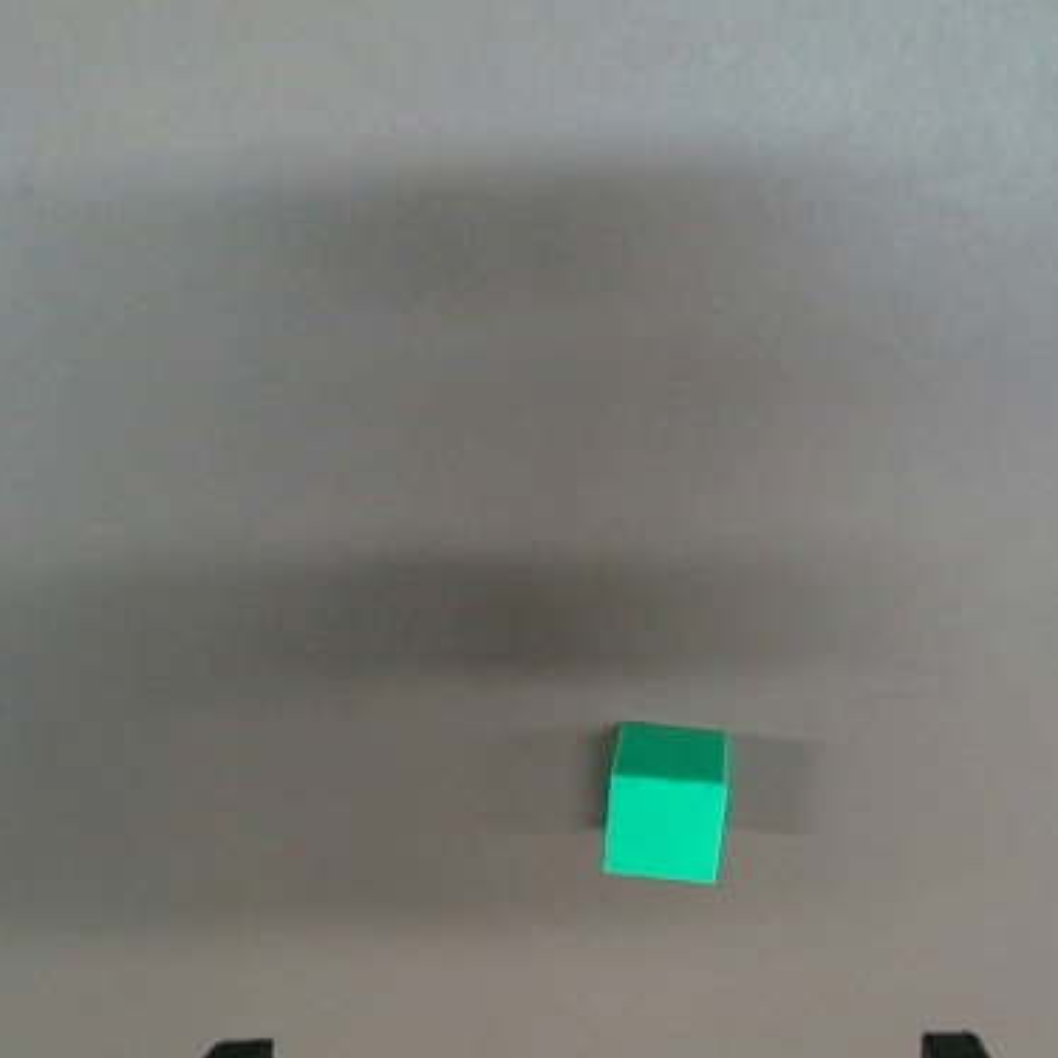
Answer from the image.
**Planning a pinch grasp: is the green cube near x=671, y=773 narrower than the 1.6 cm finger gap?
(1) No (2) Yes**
1

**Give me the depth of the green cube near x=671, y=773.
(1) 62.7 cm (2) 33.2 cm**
2

